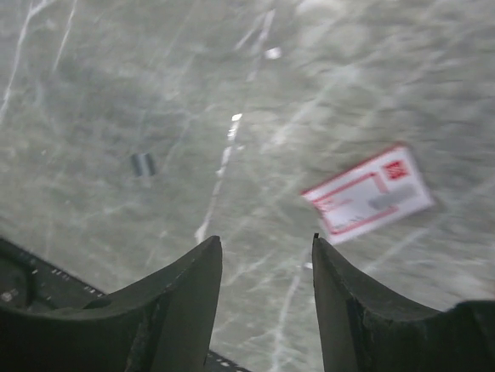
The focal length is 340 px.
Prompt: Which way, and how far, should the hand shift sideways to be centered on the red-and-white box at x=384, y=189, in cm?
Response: My estimate is 6.6 centimetres to the right.

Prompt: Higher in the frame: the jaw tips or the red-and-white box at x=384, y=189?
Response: In the frame, the red-and-white box at x=384, y=189 appears higher than the jaw tips.

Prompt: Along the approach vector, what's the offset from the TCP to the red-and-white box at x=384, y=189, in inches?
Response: Approximately 1.9 inches.

